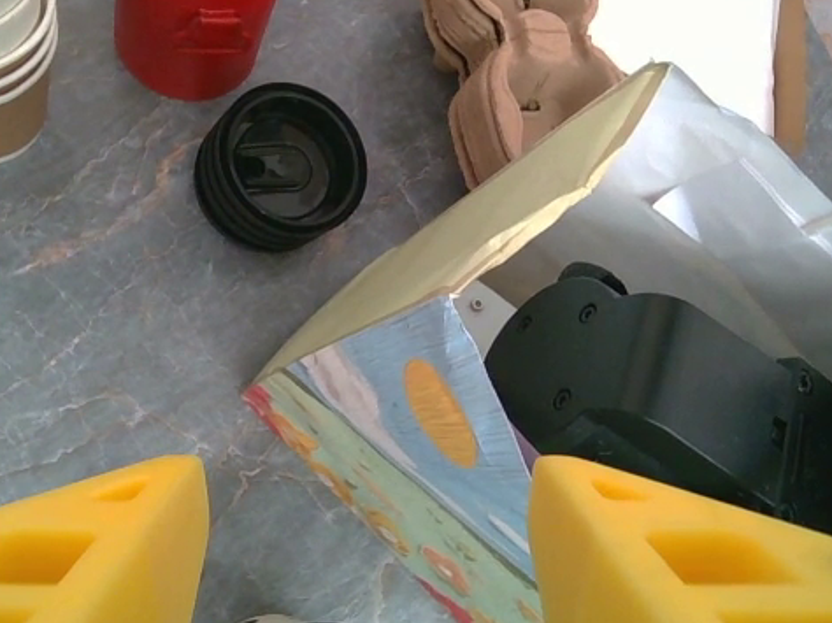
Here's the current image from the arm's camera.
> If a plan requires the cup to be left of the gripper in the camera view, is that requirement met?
yes
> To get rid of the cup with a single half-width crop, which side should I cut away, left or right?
left
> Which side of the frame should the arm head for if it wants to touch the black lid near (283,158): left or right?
left
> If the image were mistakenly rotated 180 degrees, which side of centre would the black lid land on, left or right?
right
